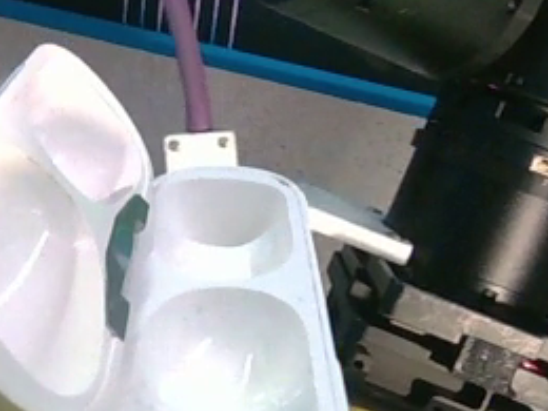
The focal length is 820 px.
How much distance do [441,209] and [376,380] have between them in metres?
0.05

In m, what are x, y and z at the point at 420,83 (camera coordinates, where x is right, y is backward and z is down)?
(0.128, -0.730, -0.108)

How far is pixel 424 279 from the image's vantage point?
9.27 inches

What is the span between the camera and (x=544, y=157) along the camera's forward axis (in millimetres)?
231

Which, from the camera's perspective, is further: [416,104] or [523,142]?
[416,104]

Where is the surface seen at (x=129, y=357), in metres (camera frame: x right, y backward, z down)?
(-0.012, -0.068, 0.013)

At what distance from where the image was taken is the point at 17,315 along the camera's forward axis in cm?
6.2

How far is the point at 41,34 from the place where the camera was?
0.71 m

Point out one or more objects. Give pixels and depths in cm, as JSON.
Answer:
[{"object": "charging case", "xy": [213, 382], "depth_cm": 7.0}]

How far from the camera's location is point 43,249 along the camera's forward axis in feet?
0.23

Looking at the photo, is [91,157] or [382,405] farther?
[382,405]

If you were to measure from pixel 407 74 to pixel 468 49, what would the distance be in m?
0.53

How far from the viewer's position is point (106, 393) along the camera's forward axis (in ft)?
0.21

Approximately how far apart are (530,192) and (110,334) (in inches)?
7.26

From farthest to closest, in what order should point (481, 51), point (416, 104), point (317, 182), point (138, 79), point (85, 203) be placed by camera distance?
point (416, 104), point (138, 79), point (317, 182), point (481, 51), point (85, 203)

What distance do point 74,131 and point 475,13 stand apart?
13.9 centimetres

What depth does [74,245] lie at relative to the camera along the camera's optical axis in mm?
75

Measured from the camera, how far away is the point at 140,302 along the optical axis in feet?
0.24
